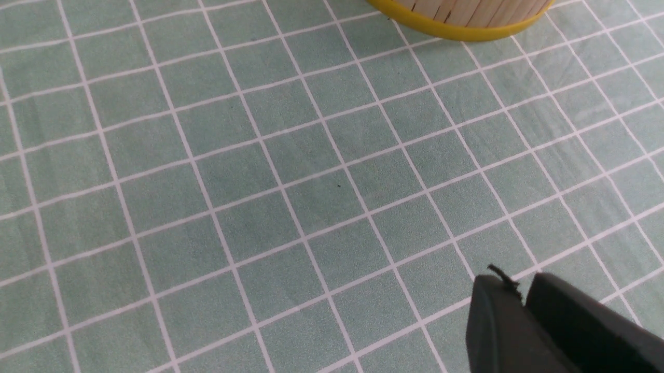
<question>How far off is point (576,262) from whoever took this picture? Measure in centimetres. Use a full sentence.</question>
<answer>Relative to the camera, point (576,262) sits at a depth of 33.9 centimetres.</answer>
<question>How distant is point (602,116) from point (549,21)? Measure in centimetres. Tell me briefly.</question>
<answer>Straight-line distance, point (549,21) to point (602,116): 10.7 centimetres.</answer>
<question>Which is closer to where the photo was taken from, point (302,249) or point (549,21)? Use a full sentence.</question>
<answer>Measured from the camera, the closer of point (302,249) and point (549,21) is point (302,249).</answer>
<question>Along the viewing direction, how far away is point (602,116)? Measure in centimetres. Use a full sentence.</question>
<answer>From where the picture was taken, point (602,116) is about 40.4 centimetres away.</answer>
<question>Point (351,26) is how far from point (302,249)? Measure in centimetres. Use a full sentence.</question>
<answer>The distance from point (302,249) to point (351,26) is 19.9 centimetres.</answer>
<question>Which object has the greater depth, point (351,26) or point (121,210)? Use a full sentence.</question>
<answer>Comparing point (121,210) and point (351,26), the more distant object is point (351,26).</answer>
